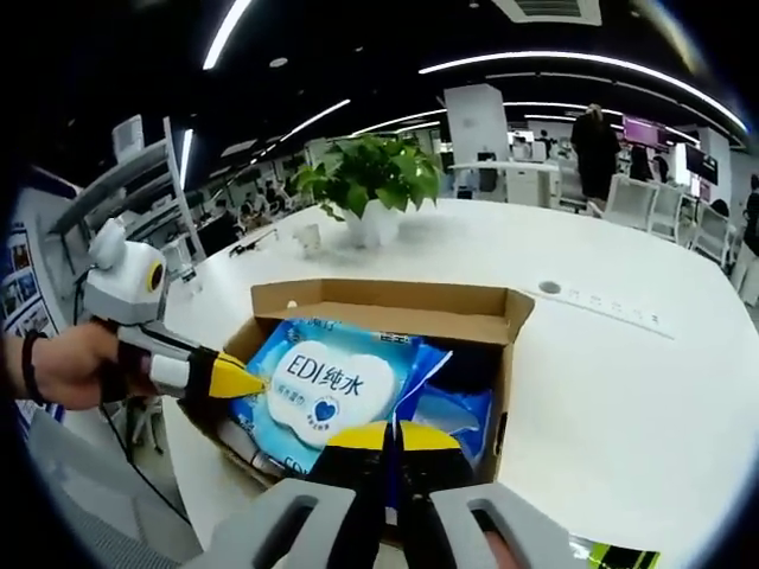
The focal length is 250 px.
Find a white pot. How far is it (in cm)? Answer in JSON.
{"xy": [375, 230], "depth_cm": 62.5}
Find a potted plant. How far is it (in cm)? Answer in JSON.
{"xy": [375, 174], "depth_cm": 51.1}
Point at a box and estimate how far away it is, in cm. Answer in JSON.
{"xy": [470, 307], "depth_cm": 33.2}
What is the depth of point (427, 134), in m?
4.762
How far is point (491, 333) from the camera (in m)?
0.211
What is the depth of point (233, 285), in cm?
67.4
